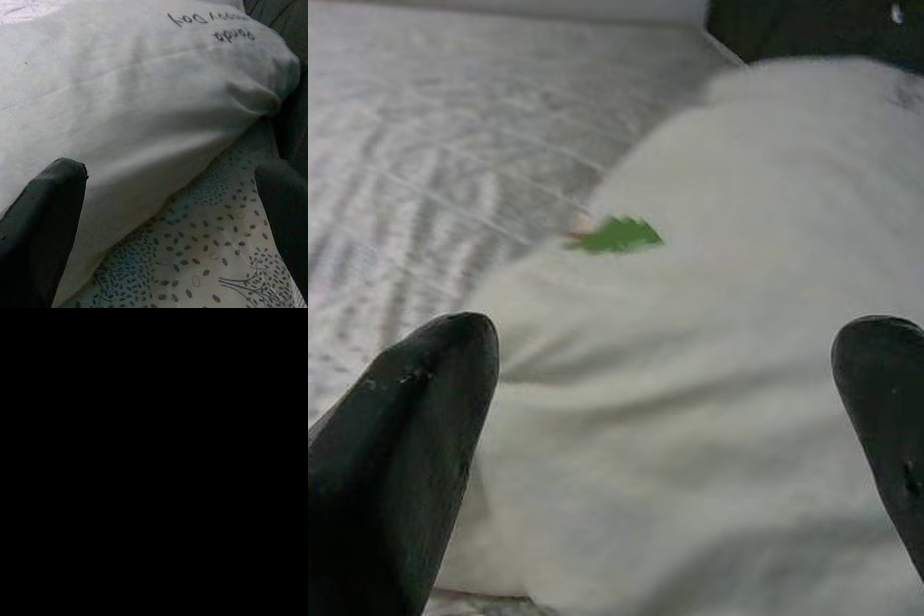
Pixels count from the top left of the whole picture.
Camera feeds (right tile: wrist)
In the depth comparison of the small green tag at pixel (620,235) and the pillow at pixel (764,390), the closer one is the pillow.
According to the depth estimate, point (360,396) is 6.7 cm from the camera.
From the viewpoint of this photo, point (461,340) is 8.6 cm away.
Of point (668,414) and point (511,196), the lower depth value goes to point (668,414).
